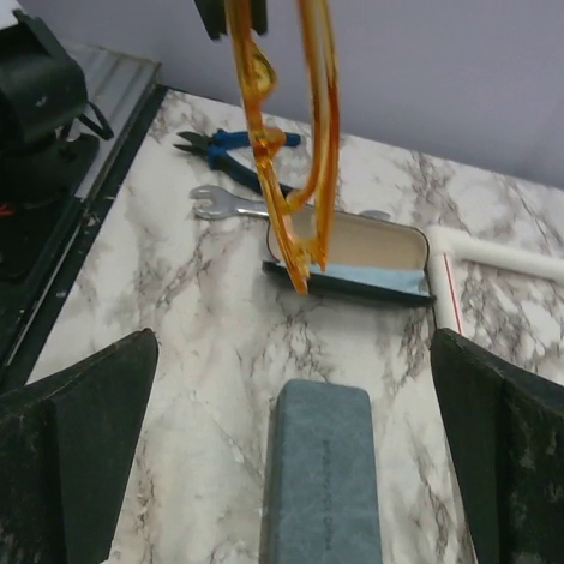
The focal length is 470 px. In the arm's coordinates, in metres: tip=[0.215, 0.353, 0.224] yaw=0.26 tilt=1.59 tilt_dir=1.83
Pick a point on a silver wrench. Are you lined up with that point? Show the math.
Silver wrench: at (225, 204)
Where the gripper would land if it went straight down: (210, 519)
Offset right in the picture: about -0.024 m (measured in the arm's xy plane; from this camera angle, the point appears right of the landing spot)
Offset up in the picture: about 0.291 m
Picture right, in the arm's axes = (cos(yaw), sin(yaw)) = (cos(0.26), sin(0.26)) = (0.966, 0.257)
Picture up, in the arm's axes = (-sin(yaw), cos(yaw)) = (-0.257, 0.966)
Move = offset right * picture right + offset up * picture up = -0.024 * (0.966, 0.257) + 0.291 * (-0.257, 0.966) = (-0.098, 0.275) m
Goal = tip + move = (0.215, 0.353) + (-0.098, 0.275) = (0.117, 0.628) m
Length of the move = sqrt((-0.098)^2 + 0.275^2) = 0.292 m
Lined up (within 0.02 m)? 0.292 >= 0.02, so no
